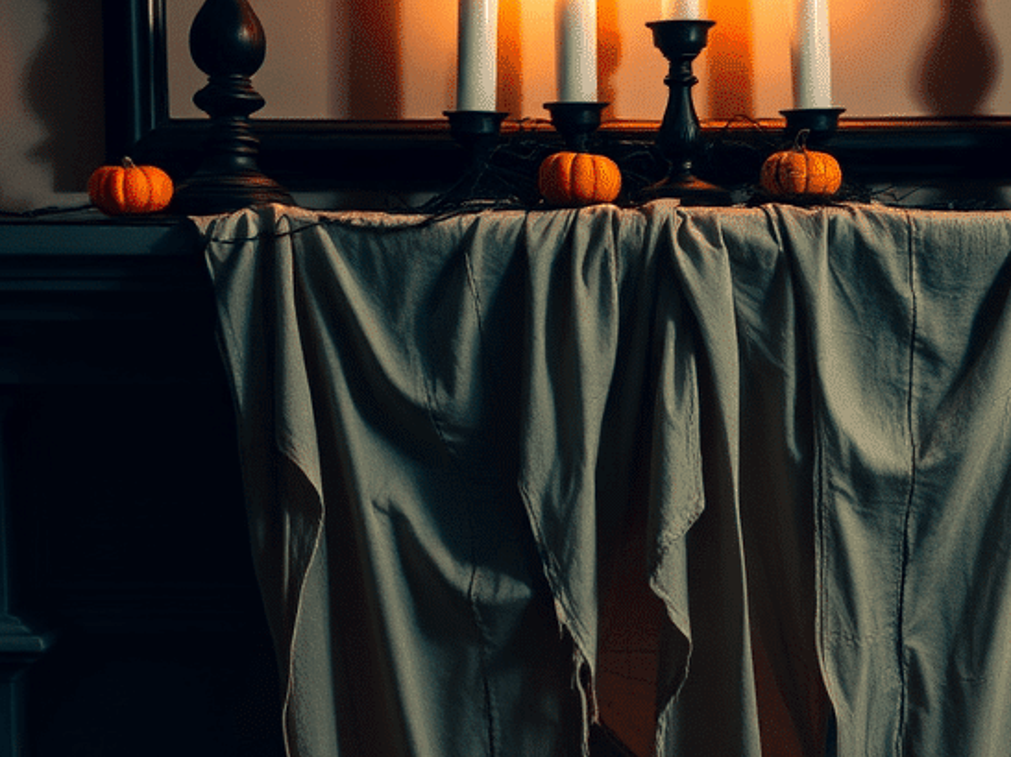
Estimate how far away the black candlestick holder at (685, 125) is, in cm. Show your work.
Edges: (688, 18), (691, 205)
Physical size ~ 16.2 cm
Size in the image = sqrt((691 - 688)**2 + (205 - 18)**2) = 187 px
Focal length ~ 1890 px
Distance from the camera = focal length * physical size / size in the image = 1890 * 16.2 / 187 = 163.7 cm
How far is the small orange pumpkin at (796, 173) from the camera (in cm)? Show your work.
Edges: (760, 175), (842, 175)
Physical size ~ 6.7 cm
Size in the image = 842 - 760 = 82 px
Distance from the camera = focal length * physical size / size in the image = 1890 * 6.7 / 82 = 154.4 cm
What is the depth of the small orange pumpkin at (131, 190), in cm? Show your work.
Edges: (87, 187), (174, 188)
Physical size ~ 7.2 cm
Size in the image = sqrt((174 - 87)**2 + (188 - 187)**2) = 87 px
Distance from the camera = focal length * physical size / size in the image = 1890 * 7.2 / 87 = 156.4 cm
